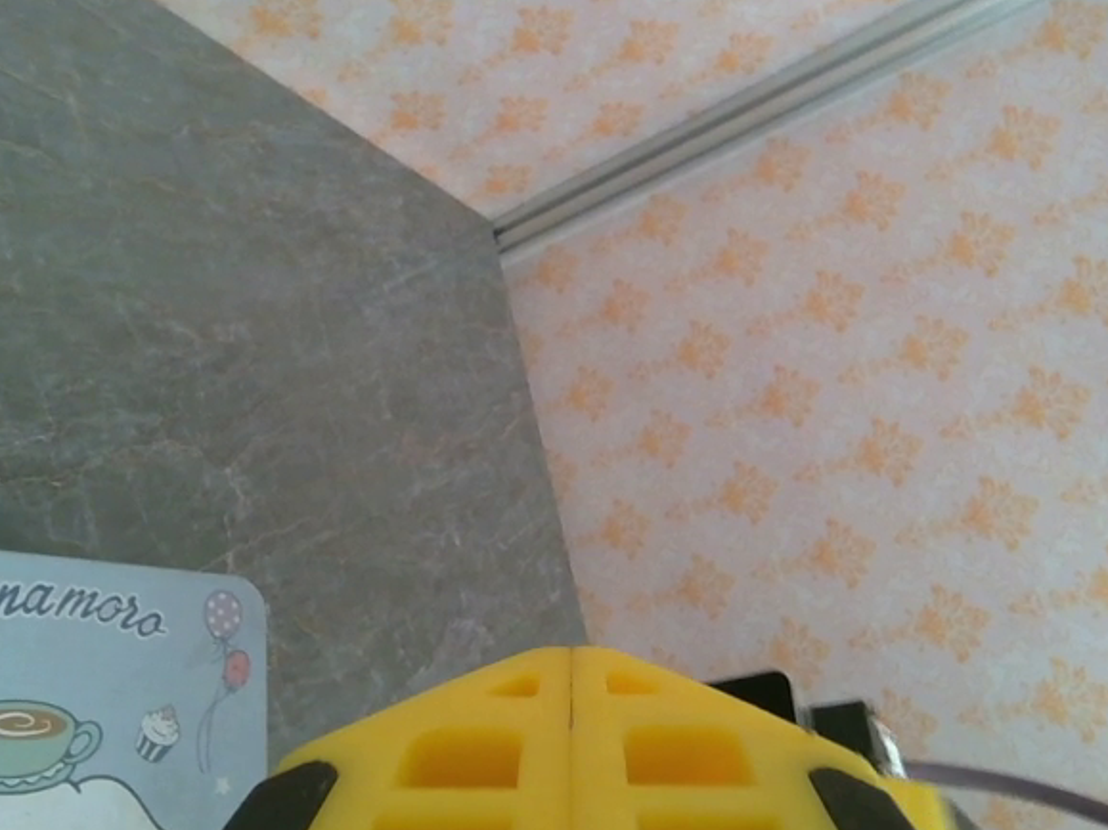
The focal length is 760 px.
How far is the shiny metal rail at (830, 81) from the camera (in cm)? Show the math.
Real size ~ 4.4 cm
Endpoints: (817, 54), (838, 99)
Apparent size = sqrt((838 - 817)**2 + (99 - 54)**2) = 50 px
Depth = focal length * real size / apparent size = 760 * 4.4 / 50 = 66.9 cm
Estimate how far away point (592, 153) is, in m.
0.747
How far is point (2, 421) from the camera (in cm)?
29.5
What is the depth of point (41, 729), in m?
0.205
